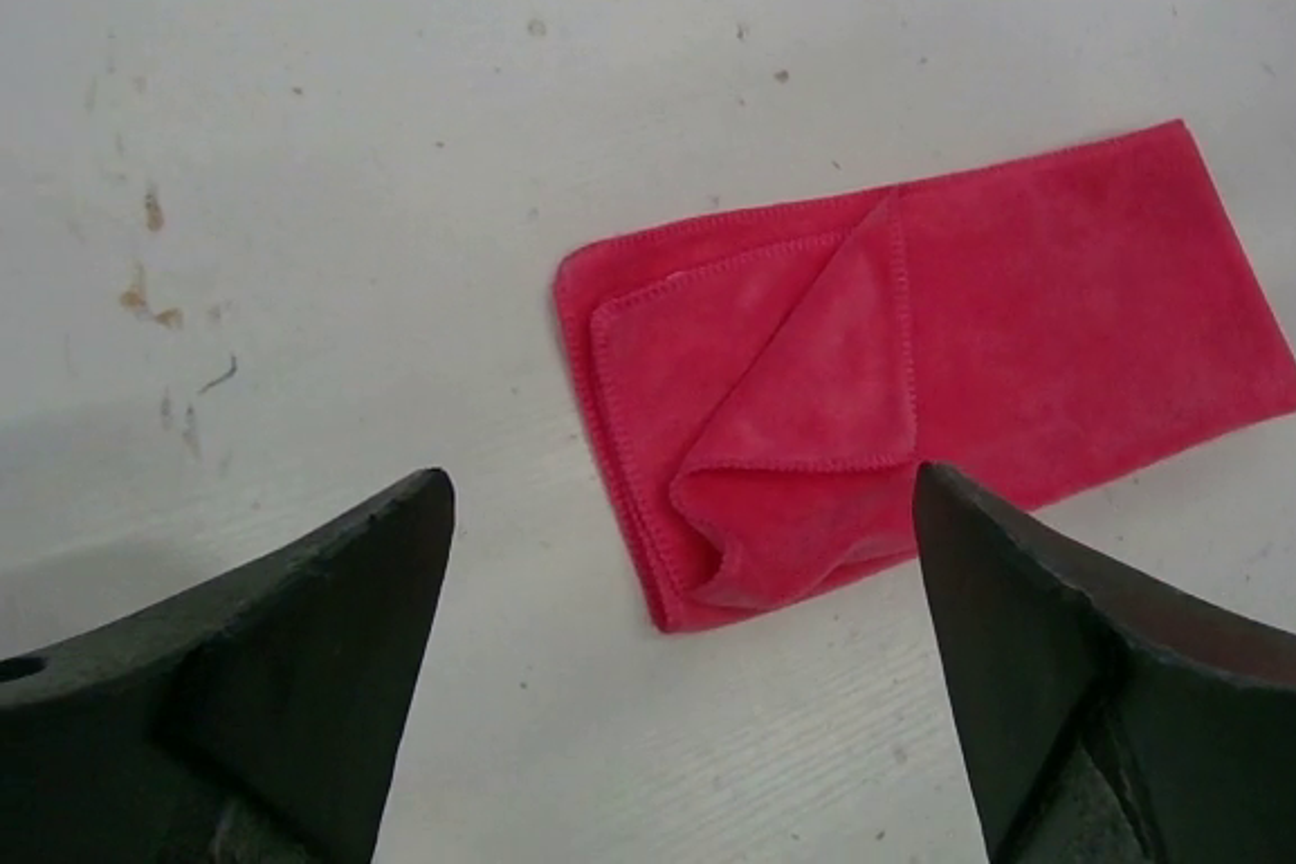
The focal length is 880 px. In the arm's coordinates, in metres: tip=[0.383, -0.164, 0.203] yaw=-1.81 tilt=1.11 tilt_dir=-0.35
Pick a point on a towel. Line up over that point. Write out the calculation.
Towel: pixel (1045, 324)
Spot straight below the gripper: (600, 523)
Offset right in the image ~ 0.189 m
Offset up in the image ~ 0.085 m
Image right, in the arm's axes = (cos(yaw), sin(yaw)) = (cos(-1.81), sin(-1.81)) = (-0.237, -0.972)
Image up, in the arm's axes = (-sin(yaw), cos(yaw)) = (0.972, -0.237)
Move = offset right * image right + offset up * image up = 0.189 * (-0.237, -0.972) + 0.085 * (0.972, -0.237) = (0.038, -0.204) m
New position = tip + move = (0.383, -0.164) + (0.038, -0.204) = (0.421, -0.368) m
Length of the move = sqrt(0.038**2 + (-0.204)**2) = 0.208 m
Lined up to begin with (within 0.02 m)? 0.208 >= 0.02, so no
